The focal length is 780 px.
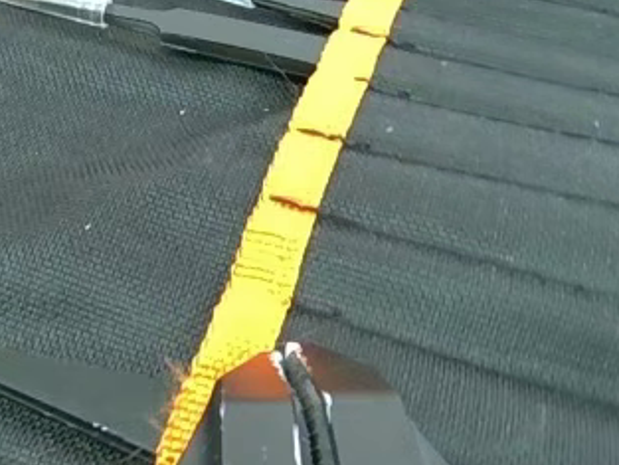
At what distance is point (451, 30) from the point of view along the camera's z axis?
6.43 inches

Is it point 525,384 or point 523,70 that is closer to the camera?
point 525,384

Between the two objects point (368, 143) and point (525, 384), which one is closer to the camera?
point (525, 384)

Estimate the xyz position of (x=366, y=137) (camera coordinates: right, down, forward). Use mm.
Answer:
(10, -16, 142)

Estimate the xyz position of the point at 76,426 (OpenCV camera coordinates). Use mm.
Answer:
(-32, 27, 101)

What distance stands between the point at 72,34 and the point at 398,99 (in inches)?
2.61

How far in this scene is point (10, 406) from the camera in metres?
0.103

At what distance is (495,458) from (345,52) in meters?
0.085

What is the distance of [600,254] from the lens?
129 millimetres

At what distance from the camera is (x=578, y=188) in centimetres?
13.8

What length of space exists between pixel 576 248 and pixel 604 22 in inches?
2.48

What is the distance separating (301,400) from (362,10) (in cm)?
10.3

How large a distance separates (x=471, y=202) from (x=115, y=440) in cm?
7.1

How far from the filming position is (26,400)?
10.1 centimetres

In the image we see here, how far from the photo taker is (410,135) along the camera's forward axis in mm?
144

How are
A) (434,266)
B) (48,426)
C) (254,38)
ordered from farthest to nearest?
(254,38), (434,266), (48,426)

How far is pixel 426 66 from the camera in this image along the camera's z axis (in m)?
0.156

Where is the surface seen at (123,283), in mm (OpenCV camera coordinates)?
(-28, 8, 115)

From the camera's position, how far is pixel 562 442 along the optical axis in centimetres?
10.9

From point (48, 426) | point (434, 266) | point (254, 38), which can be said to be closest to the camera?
point (48, 426)

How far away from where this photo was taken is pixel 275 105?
5.89 inches
